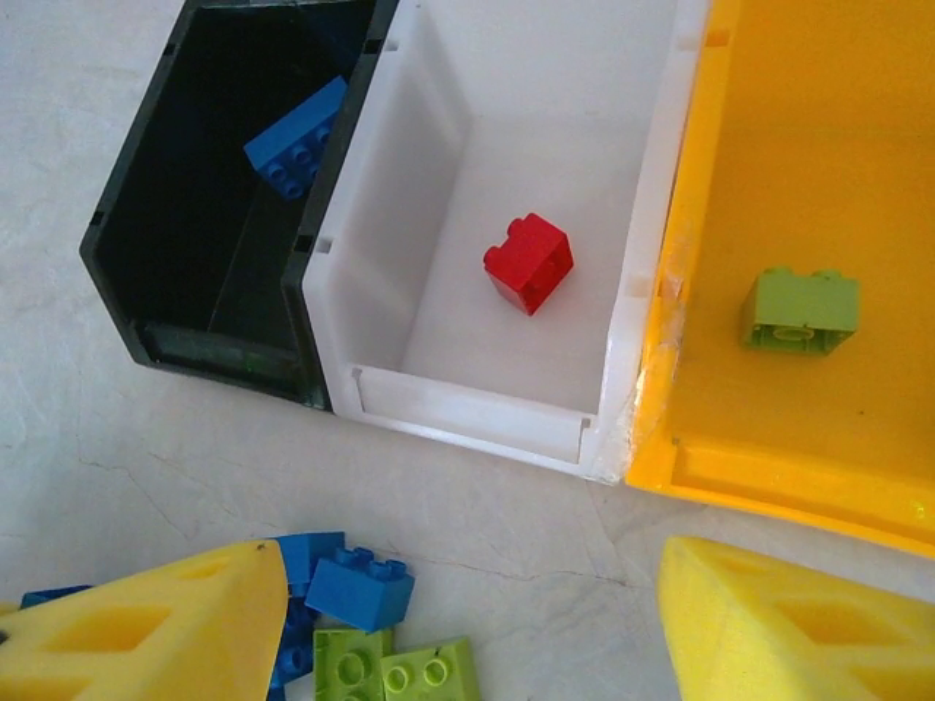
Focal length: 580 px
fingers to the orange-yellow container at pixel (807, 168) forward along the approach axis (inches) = 7
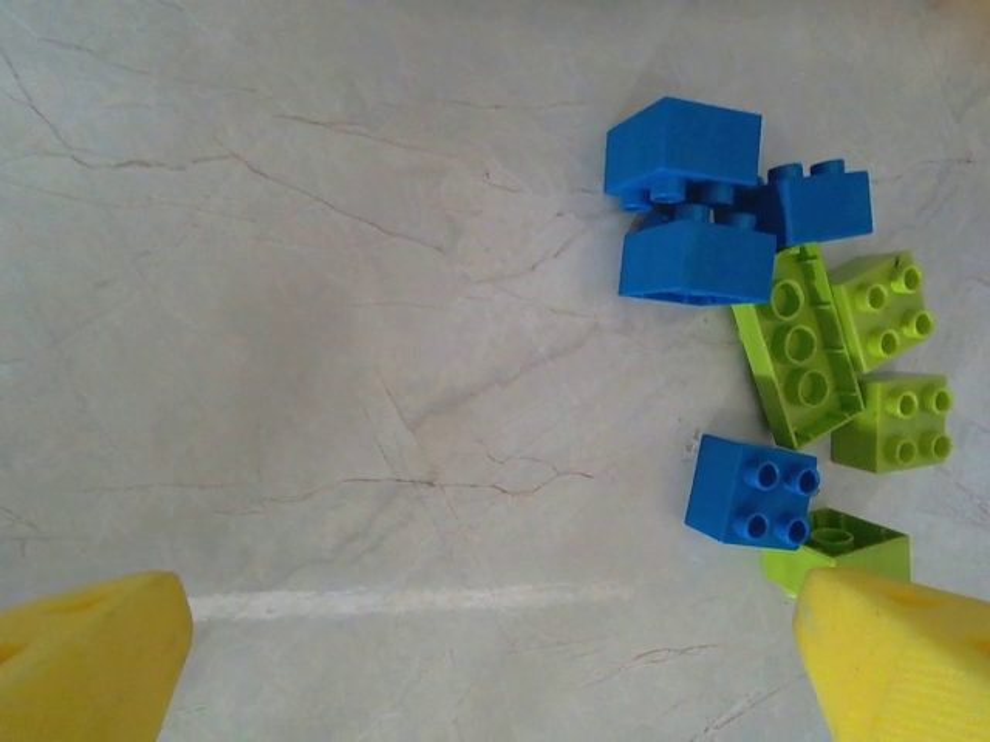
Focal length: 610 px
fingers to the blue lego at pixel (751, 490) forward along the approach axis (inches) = 3
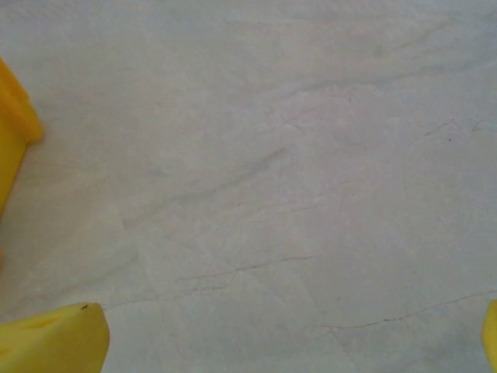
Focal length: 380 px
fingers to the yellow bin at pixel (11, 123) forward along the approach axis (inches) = 5
